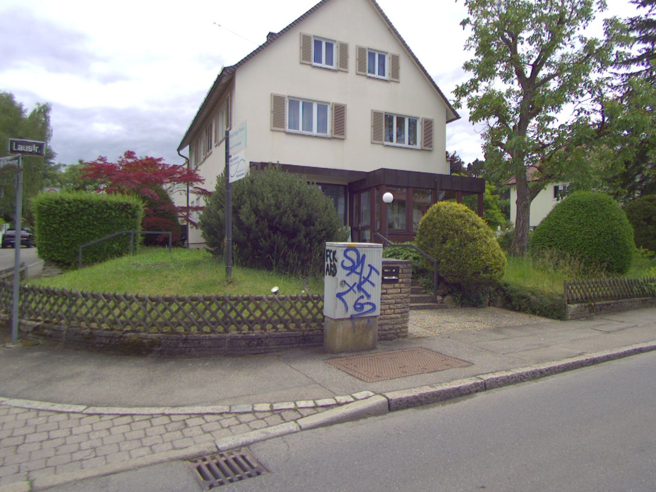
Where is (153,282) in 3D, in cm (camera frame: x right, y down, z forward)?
(-283, 57, 702)

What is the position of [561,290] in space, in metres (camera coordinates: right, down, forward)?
(4.88, 0.89, 9.33)

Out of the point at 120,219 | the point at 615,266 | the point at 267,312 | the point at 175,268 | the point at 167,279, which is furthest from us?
the point at 120,219

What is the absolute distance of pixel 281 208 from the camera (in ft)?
27.4

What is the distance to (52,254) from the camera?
12777mm

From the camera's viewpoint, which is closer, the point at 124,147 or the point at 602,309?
the point at 602,309

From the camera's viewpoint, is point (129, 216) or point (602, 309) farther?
point (129, 216)

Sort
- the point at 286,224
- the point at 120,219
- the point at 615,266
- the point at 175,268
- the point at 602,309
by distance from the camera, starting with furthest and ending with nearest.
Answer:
the point at 120,219 → the point at 615,266 → the point at 602,309 → the point at 286,224 → the point at 175,268

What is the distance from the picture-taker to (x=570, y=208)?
1209cm

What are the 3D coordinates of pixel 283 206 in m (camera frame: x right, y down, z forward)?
(-0.84, -0.72, 8.16)

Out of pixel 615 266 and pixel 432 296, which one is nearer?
pixel 432 296

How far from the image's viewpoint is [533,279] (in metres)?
10.0

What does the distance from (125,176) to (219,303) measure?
11284mm

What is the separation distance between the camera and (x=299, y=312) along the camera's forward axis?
611 centimetres

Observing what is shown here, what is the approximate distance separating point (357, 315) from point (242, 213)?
3.25 m

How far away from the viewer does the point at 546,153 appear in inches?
657

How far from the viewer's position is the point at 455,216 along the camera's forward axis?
9702 mm

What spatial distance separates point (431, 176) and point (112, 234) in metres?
11.6

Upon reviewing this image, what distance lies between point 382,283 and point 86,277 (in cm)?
507

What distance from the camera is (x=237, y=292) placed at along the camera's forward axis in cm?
677

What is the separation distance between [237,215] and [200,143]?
49.5 ft

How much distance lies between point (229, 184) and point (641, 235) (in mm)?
15192

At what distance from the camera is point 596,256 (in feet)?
37.8
